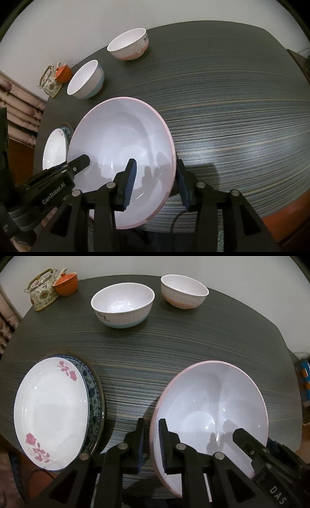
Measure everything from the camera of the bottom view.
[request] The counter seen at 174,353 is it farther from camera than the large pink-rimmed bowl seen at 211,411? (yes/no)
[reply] Yes
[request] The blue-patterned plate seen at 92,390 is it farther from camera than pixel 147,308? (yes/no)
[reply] No
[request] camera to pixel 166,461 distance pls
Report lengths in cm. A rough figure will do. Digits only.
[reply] 7
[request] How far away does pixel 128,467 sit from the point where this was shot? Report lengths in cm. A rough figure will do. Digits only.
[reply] 6
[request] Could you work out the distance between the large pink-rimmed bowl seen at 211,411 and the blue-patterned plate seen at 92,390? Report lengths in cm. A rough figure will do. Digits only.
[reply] 16
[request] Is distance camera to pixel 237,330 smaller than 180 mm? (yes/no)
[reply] No
